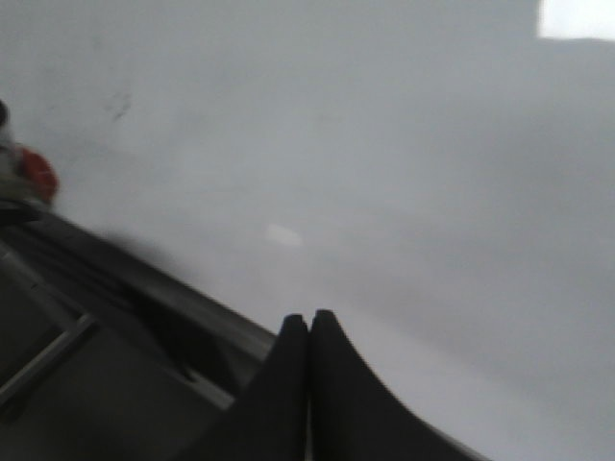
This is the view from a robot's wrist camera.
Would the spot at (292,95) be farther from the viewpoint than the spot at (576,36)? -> Yes
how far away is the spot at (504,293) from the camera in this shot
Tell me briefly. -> About 21.9cm from the camera.
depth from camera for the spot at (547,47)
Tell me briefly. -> The depth is 21.4cm.
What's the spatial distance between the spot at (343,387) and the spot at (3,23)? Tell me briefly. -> About 51.5cm.
